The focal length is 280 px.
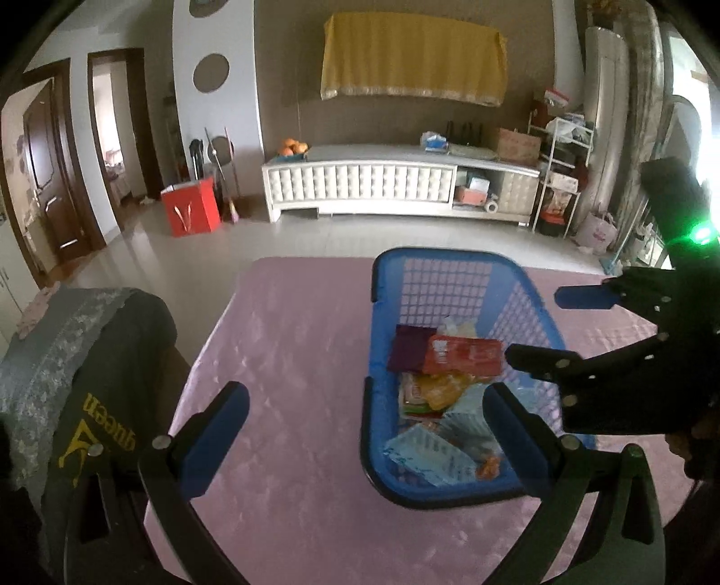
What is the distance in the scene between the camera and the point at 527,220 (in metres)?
1.562

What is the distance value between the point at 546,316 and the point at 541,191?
1.676 meters

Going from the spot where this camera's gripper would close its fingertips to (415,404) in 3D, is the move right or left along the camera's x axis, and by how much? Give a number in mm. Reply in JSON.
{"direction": "right", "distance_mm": 56}

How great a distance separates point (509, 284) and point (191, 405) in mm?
432

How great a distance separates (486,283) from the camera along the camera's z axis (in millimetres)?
329

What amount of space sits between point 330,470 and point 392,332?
0.191 meters

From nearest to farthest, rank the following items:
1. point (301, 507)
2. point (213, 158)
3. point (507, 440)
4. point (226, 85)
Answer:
point (507, 440), point (301, 507), point (226, 85), point (213, 158)

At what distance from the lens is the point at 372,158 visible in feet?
4.522

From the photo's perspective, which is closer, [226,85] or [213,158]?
[226,85]

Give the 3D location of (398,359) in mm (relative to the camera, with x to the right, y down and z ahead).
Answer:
(40, 68, 317)

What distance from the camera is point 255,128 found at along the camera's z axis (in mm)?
1499

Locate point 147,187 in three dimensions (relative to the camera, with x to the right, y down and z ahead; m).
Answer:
(-2.615, -1.376, 2.358)

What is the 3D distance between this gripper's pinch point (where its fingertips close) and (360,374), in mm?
219

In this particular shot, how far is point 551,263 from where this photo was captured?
1309 mm

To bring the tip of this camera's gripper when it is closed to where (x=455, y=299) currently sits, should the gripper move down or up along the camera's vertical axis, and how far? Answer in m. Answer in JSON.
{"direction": "up", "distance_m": 0.038}

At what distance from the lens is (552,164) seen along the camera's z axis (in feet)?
4.085

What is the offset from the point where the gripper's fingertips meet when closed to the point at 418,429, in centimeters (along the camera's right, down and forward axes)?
(4.8, 7.8, 9.2)

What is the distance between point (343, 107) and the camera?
1441 mm

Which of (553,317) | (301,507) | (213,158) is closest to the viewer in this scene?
(301,507)

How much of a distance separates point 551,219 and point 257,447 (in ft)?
6.345

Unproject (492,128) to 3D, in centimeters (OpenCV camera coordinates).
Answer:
(79.2, -107.0, 132.1)

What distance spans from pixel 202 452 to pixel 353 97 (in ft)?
6.164

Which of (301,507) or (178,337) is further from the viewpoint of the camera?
(178,337)

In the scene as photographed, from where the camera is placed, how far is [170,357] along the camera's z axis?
54.0 cm

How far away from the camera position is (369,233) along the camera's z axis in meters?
1.496

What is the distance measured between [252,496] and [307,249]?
127.7 cm

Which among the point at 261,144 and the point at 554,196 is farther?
the point at 261,144
